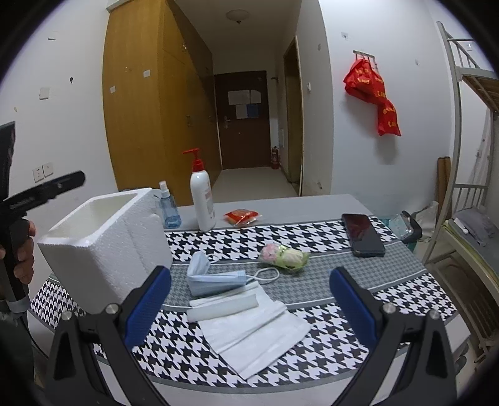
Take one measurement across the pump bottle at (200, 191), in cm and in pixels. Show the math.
True span ≈ 20.2 cm
Edges: (193, 148), (208, 231)
Apparent span = √((208 - 193)² + (231 - 148)²) = 84 px
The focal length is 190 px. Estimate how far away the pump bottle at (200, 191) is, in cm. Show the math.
Distance from the camera = focal length · true span / apparent span = 190 · 20.2 / 84 = 45.7 cm
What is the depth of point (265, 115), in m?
3.482
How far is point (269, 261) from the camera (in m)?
0.327
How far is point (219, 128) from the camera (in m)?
3.599
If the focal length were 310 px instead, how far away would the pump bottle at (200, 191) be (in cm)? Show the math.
Distance from the camera = focal length · true span / apparent span = 310 · 20.2 / 84 = 74.5 cm
